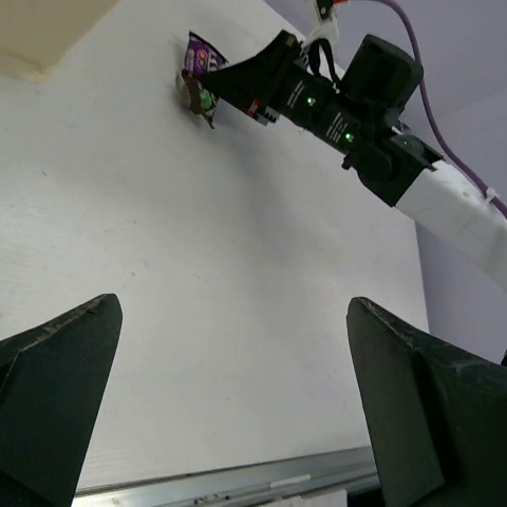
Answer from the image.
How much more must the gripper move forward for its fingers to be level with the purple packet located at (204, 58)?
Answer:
43 cm
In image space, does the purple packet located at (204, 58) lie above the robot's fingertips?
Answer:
yes
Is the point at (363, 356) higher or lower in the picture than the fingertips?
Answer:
lower
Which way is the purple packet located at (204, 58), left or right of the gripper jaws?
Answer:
left
